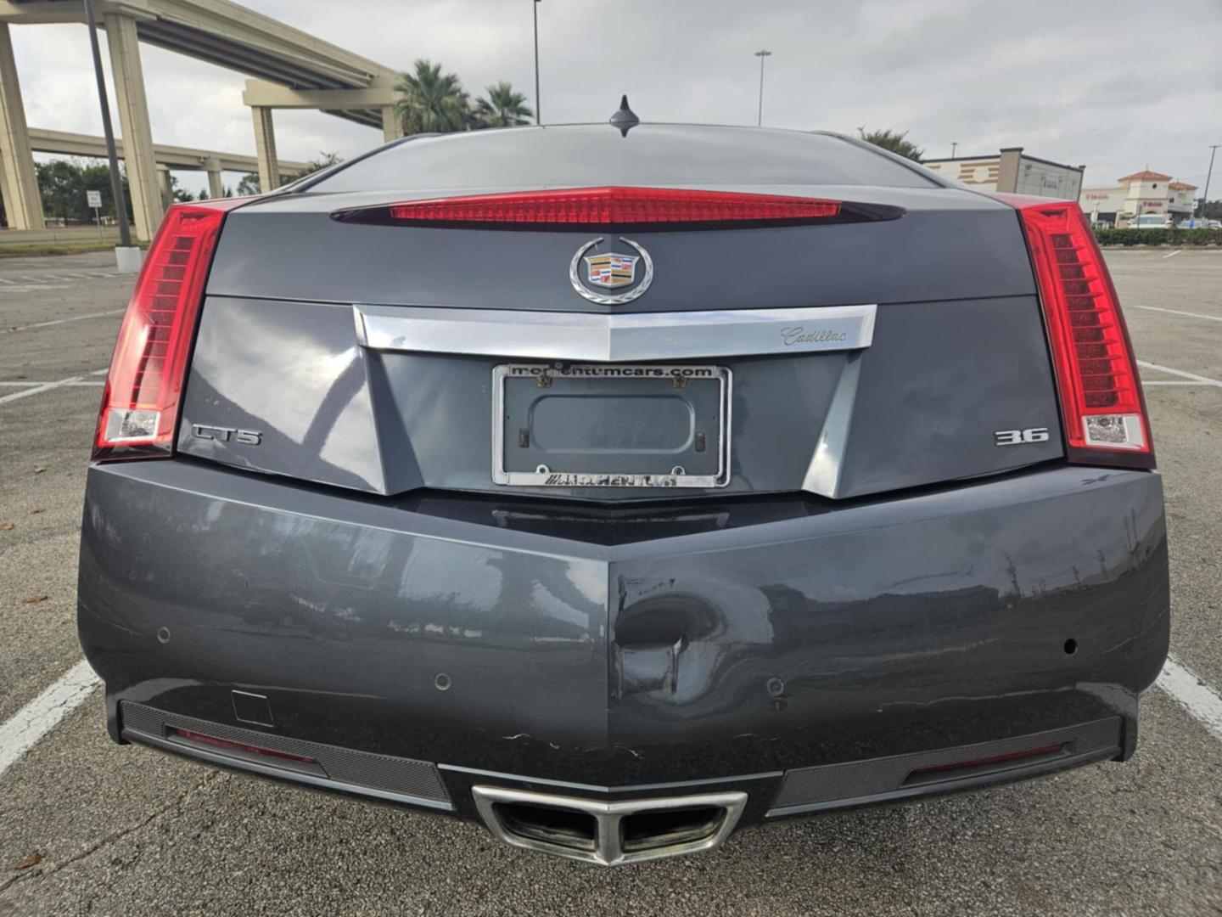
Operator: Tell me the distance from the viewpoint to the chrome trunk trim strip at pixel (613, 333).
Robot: 1.50 meters
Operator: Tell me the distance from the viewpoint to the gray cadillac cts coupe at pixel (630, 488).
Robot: 1.57 meters
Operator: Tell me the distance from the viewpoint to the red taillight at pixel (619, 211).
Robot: 1.55 meters
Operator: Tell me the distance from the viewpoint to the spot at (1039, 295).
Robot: 1.65 meters
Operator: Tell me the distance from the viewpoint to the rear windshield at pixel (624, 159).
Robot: 2.05 meters
